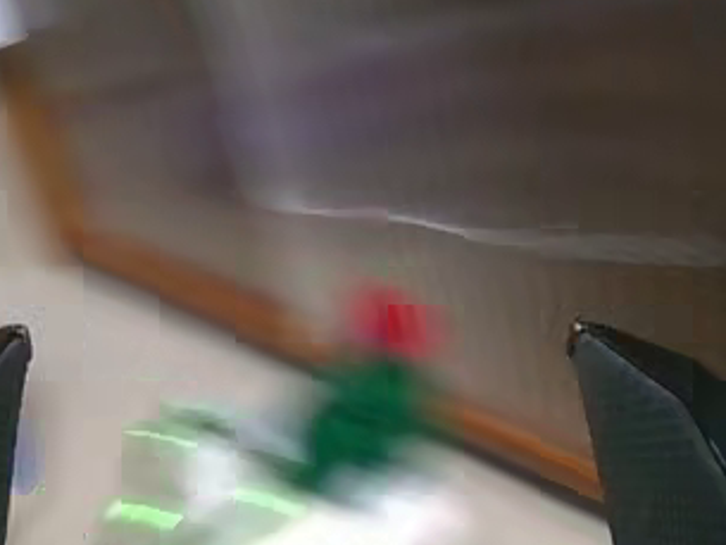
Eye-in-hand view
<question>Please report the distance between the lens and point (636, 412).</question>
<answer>9.8 centimetres</answer>
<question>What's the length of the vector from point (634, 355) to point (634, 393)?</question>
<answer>0.5 centimetres</answer>
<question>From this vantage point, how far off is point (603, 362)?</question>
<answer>10.6 centimetres</answer>
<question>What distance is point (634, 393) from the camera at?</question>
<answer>9.8 centimetres</answer>
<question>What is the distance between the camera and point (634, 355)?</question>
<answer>10.1 centimetres</answer>
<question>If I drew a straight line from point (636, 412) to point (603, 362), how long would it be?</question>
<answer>0.9 centimetres</answer>
